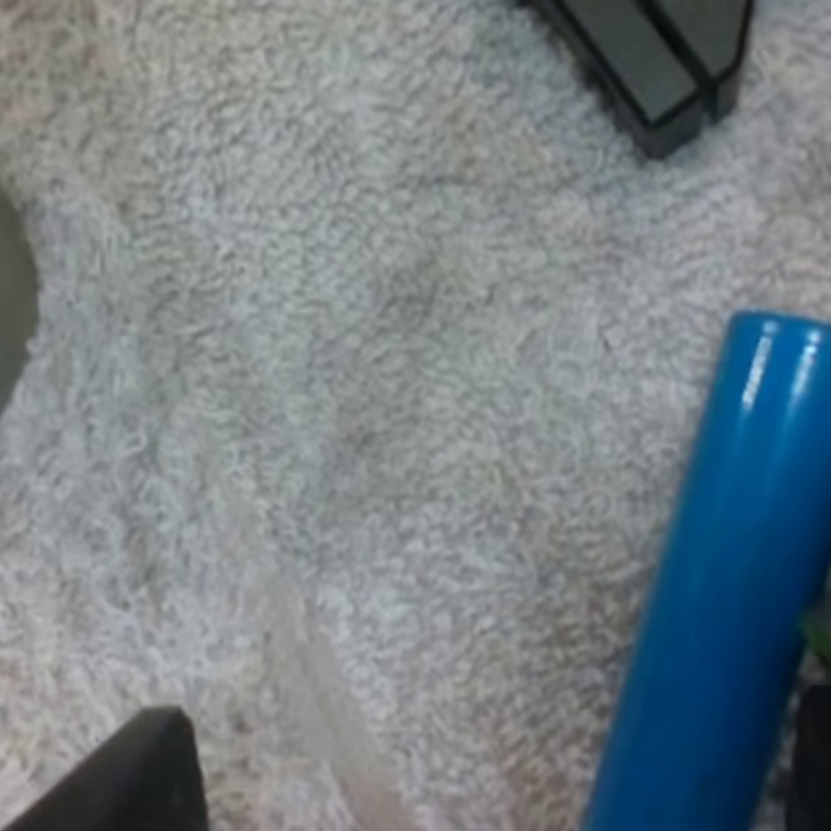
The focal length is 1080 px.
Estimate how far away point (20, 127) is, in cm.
15.3
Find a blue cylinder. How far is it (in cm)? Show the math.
Pixel: (801, 382)
Edges: (659, 575), (799, 616)
Size in the image = sqrt((799 - 659)^2 + (616 - 575)^2) = 146 px
True size: about 1.6 cm
Depth = focal length * true size / size in the image = 1080 * 1.6 / 146 = 11.8 cm
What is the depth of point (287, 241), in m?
0.145
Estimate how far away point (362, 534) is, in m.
0.142
